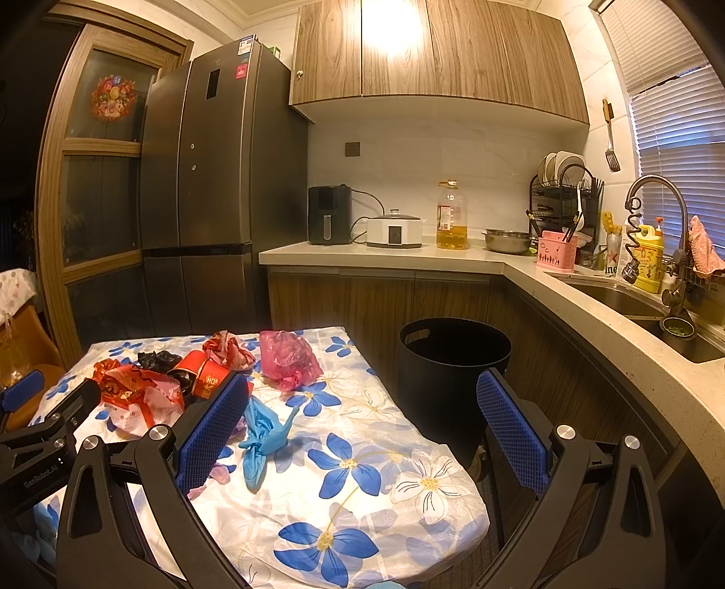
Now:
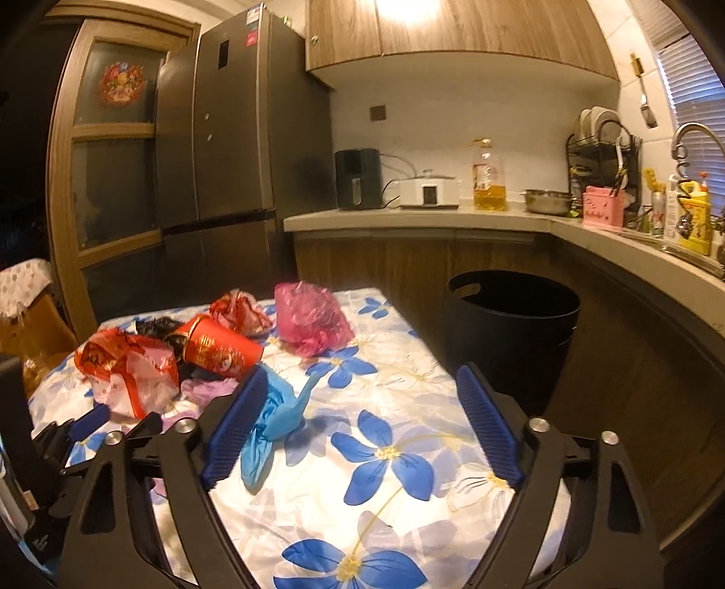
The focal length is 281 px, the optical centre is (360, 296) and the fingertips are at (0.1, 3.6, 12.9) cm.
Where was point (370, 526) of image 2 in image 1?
[337, 512]
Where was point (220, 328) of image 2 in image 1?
[214, 364]
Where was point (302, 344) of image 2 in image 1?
[282, 380]
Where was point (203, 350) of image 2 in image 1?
[209, 386]
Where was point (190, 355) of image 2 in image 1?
[198, 390]
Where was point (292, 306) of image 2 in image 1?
[274, 350]
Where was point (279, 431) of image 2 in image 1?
[271, 448]
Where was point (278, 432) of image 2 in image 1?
[270, 449]
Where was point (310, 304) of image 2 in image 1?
[288, 348]
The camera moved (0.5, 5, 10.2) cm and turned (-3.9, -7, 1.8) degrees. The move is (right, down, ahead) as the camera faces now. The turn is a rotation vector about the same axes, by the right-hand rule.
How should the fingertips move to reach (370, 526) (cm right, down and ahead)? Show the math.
In image 1: (337, 512)
Lens distortion: too large to triangulate
Depth by eye ≈ 16.0 cm
Right of the camera ≈ 0.7 cm
Down from the camera ≈ 17.5 cm
From the fingertips = (right, down, depth) − fingertips = (0.7, 17.5, 16.0) − (0.1, 3.6, 12.9) = (0.6, 13.9, 3.1) cm
Between the fingers? no
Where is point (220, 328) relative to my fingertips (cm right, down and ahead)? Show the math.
In image 1: (214, 364)
Lens distortion: too large to triangulate
Depth by eye ≈ 29.5 cm
Right of the camera ≈ -16.2 cm
Down from the camera ≈ 3.6 cm
From the fingertips = (right, down, depth) − fingertips = (-16.2, 3.6, 29.5) − (0.1, 3.6, 12.9) = (-16.3, 0.0, 16.6) cm
Between the fingers? no
